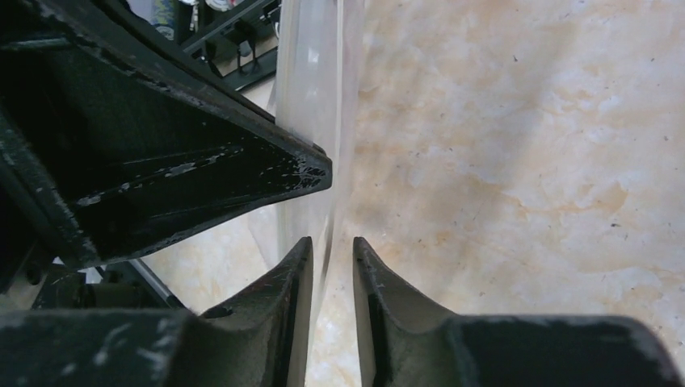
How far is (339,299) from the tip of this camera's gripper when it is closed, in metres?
0.181

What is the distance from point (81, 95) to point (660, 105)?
29.9 cm

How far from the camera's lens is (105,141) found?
9.3 centimetres

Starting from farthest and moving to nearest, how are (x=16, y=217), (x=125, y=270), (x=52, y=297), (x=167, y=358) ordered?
(x=125, y=270)
(x=52, y=297)
(x=16, y=217)
(x=167, y=358)

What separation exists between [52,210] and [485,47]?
0.302 meters

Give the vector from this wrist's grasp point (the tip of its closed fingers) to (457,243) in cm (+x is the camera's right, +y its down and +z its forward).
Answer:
(9.3, 1.7, 12.0)

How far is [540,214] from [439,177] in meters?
0.078

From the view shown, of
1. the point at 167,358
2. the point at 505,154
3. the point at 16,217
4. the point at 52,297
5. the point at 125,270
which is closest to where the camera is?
the point at 167,358

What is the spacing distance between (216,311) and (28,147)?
0.190 feet

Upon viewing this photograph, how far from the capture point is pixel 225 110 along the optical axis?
9.9 cm

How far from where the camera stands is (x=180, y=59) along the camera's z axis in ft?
0.332

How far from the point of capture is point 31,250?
92 millimetres

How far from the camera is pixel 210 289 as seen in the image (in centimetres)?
40.6

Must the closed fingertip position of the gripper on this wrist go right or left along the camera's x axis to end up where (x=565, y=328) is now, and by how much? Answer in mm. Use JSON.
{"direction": "right", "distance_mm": 25}

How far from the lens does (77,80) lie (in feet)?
0.269

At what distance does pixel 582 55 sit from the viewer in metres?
0.247

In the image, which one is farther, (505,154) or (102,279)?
(102,279)

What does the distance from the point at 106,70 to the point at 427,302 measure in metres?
0.095

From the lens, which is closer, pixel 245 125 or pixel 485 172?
pixel 245 125

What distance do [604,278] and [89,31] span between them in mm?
276

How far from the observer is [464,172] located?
0.276m

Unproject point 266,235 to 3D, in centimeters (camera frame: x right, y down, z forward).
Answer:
(-8.1, 4.2, 37.2)

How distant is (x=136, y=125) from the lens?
95 mm

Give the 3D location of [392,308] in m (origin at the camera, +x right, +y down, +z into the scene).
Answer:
(0.011, 0.025, 0.076)

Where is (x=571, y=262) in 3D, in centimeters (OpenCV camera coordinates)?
(15.1, 4.4, 22.8)

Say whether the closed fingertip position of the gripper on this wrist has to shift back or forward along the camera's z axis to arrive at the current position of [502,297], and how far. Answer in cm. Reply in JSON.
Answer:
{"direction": "forward", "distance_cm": 9.6}

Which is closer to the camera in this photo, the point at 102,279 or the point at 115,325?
the point at 115,325
